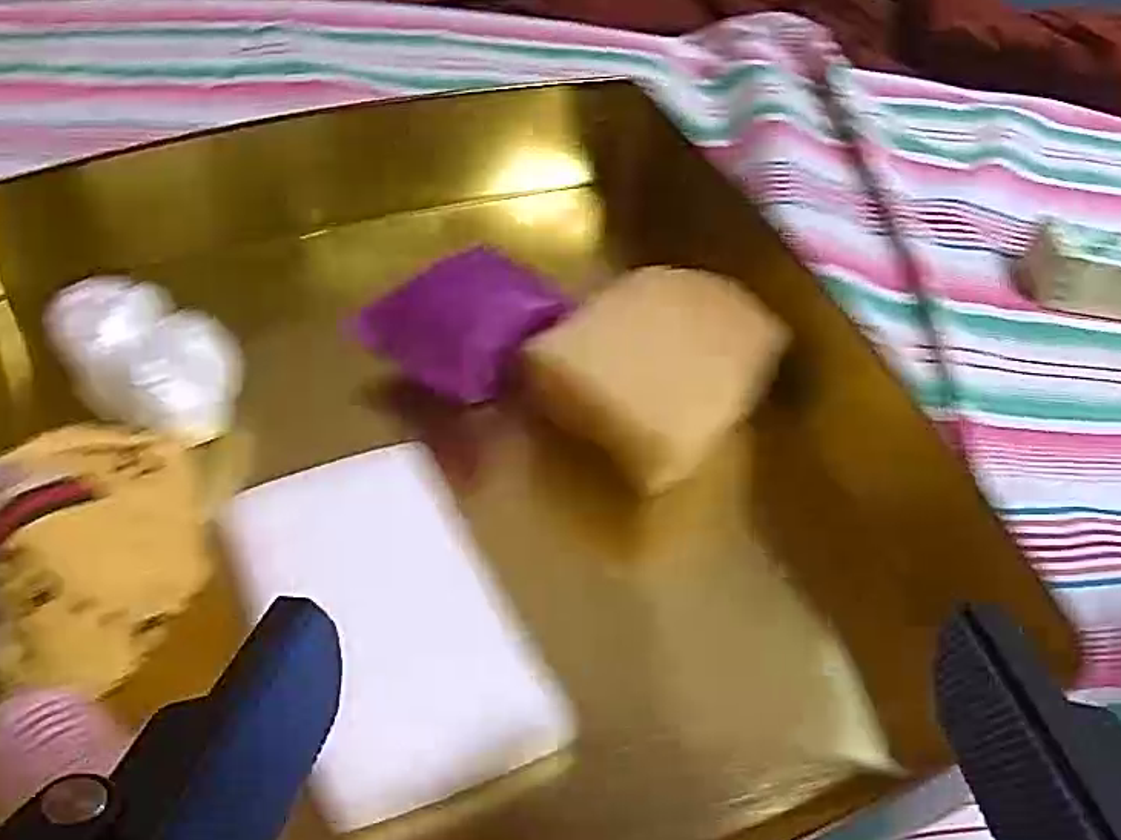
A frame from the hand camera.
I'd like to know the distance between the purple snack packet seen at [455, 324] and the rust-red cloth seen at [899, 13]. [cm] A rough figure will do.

67 cm

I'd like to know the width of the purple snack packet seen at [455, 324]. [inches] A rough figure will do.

2 in

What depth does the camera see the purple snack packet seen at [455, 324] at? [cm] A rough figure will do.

28 cm

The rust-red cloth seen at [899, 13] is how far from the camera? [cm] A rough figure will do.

81 cm

